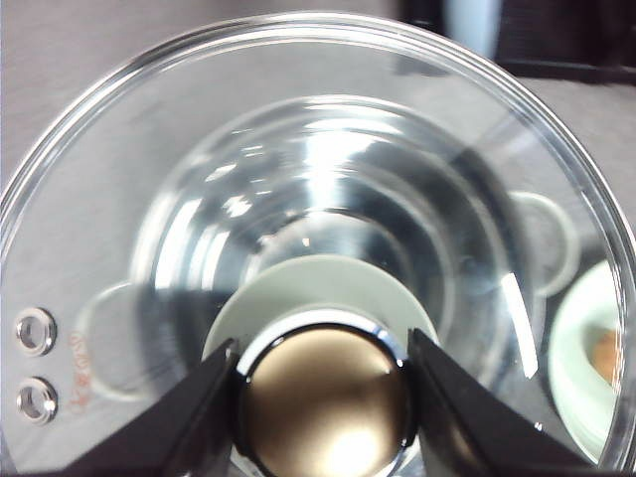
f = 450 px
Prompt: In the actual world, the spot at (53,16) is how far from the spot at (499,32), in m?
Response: About 0.425 meters.

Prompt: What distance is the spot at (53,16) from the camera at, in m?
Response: Maybe 0.425 meters.

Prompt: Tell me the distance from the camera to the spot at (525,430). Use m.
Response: It's about 0.071 meters away.

